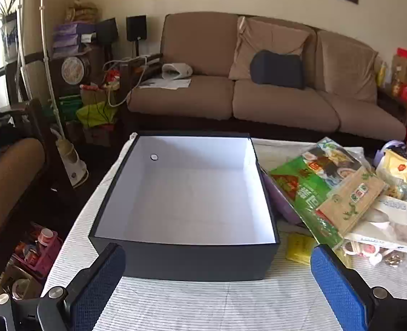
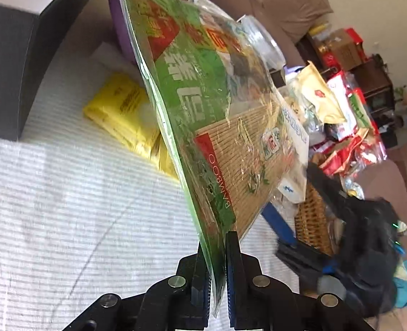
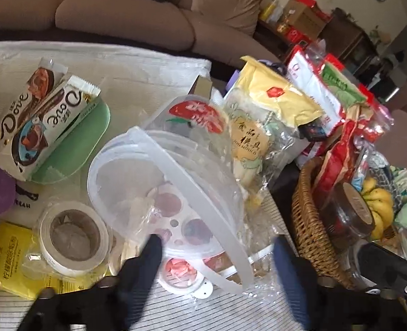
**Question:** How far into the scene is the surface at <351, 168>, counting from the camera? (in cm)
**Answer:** 34

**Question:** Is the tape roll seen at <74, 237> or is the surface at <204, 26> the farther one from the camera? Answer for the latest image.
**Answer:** surface at <204, 26>

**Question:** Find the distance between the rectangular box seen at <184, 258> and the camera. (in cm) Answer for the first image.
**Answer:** 30

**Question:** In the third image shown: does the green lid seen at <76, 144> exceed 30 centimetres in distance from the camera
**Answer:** No

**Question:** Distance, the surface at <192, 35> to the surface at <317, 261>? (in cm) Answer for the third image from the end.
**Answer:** 173

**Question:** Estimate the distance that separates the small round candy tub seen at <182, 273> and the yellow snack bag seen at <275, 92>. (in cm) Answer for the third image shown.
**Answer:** 27

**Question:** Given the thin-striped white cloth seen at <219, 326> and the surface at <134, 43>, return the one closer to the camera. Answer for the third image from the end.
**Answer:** thin-striped white cloth seen at <219, 326>

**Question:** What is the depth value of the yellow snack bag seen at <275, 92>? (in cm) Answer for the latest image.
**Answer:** 30

